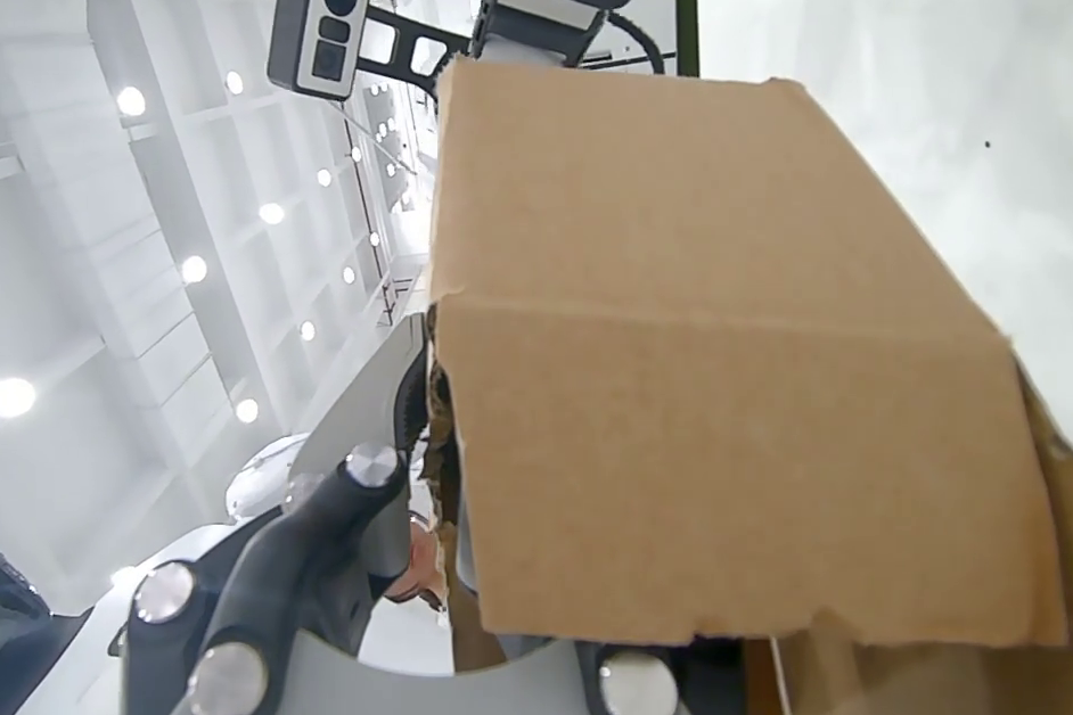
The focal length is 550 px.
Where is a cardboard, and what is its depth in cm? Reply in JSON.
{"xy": [719, 374], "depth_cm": 6.3}
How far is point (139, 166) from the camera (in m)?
4.70
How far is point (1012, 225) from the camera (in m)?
0.23
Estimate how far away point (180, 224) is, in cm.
487.3
